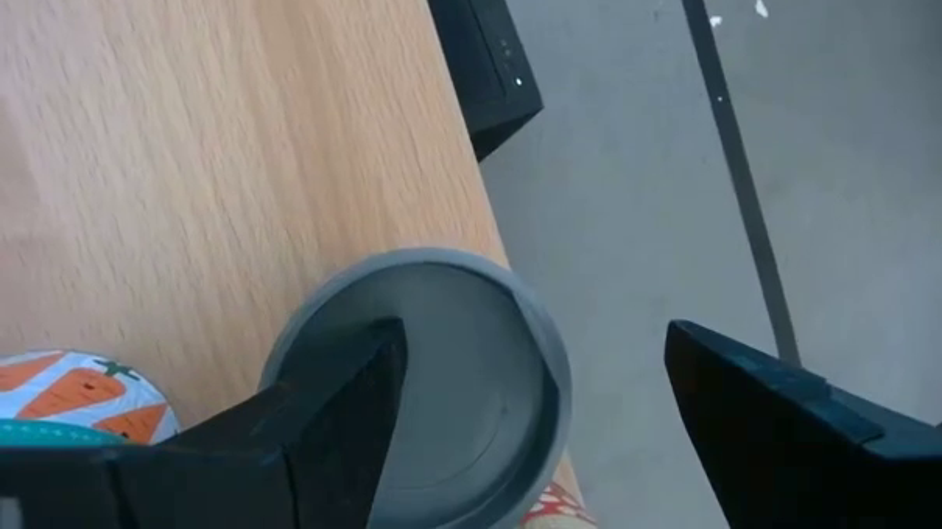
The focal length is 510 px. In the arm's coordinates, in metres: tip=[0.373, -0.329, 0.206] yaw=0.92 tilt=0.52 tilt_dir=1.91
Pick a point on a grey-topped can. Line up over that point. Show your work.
Grey-topped can: pixel (428, 380)
Where the gripper would land: (535, 336)
Offset right in the image ≈ -0.023 m
Offset up in the image ≈ -0.010 m
Image right, in the arm's axes = (cos(yaw), sin(yaw)) = (cos(0.92), sin(0.92)) = (0.606, 0.796)
Image up, in the arm's axes = (-sin(yaw), cos(yaw)) = (-0.796, 0.606)
Move = offset right × image right + offset up × image up = -0.023 × (0.606, 0.796) + (-0.010) × (-0.796, 0.606) = (-0.006, -0.024) m
Target = tip + move = (0.373, -0.329) + (-0.006, -0.024) = (0.367, -0.353) m
Length of the move = √((-0.006)² + (-0.024)²) = 0.025 m
Lined up to begin with (within 0.02 m)? 0.025 ≥ 0.02, so no
